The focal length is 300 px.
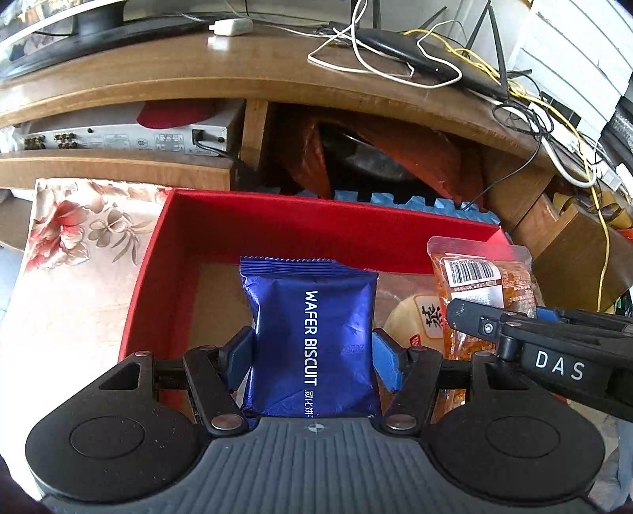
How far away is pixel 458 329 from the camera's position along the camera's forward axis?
0.154 meters

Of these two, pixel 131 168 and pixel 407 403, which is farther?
pixel 131 168

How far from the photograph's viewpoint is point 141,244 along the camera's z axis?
9.25 inches

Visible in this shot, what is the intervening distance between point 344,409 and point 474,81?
41.5 centimetres

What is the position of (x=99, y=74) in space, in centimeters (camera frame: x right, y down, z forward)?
(-21.3, -19.0, 18.5)

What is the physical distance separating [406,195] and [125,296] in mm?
344

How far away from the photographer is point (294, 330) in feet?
0.463

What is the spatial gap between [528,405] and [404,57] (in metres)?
0.401

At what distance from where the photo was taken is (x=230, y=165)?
0.786ft

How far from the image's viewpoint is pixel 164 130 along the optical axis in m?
0.249

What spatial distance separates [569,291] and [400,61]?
0.482 meters

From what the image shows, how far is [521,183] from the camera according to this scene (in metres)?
0.393

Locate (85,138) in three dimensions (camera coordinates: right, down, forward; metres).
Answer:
(-0.270, -0.150, 0.243)

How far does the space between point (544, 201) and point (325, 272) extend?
0.432 metres

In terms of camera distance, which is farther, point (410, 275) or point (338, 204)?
point (410, 275)

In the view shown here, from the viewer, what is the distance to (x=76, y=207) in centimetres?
23.9

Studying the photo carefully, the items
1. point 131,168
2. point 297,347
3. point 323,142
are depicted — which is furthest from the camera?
point 323,142

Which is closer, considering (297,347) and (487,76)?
(297,347)

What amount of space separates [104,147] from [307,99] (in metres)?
0.235

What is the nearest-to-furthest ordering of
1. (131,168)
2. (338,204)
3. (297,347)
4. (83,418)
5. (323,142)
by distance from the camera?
(83,418), (297,347), (338,204), (131,168), (323,142)

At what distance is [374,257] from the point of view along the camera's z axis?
251 mm

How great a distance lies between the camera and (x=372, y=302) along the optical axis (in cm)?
15.2

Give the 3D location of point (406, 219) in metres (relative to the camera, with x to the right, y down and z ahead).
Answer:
(0.071, -0.038, 0.223)
